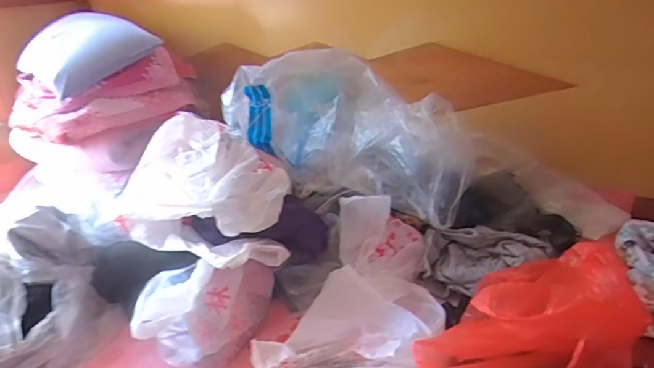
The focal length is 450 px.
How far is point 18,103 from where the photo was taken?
150.2cm

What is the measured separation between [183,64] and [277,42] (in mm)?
368

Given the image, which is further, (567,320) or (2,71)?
(2,71)

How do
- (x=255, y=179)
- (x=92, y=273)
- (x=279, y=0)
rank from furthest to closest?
(x=279, y=0)
(x=92, y=273)
(x=255, y=179)

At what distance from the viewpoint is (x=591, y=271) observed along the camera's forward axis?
30.40 inches

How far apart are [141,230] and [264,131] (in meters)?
0.32

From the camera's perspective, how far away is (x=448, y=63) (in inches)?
48.13

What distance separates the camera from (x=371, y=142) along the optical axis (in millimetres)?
1001

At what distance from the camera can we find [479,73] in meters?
1.24

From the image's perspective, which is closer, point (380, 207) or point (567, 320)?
point (567, 320)

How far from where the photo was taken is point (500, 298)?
0.76m

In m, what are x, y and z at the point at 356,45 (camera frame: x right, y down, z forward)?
(0.102, -0.473, 1.555)

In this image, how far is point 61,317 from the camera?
85.7 centimetres

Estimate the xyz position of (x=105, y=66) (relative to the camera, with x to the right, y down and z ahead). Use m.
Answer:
(-0.636, -0.335, 1.305)

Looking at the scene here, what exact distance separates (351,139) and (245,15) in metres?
0.92

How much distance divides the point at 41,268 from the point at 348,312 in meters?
0.63

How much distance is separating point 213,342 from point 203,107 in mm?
1005

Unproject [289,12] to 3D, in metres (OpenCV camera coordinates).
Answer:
(-0.131, -0.603, 1.601)

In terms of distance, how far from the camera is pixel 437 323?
78.2 centimetres

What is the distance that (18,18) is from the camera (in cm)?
162.2

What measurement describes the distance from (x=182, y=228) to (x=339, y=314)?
363 millimetres

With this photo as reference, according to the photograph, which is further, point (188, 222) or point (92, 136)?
point (92, 136)

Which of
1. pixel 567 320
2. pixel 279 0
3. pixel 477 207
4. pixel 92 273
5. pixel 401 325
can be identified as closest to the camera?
pixel 567 320
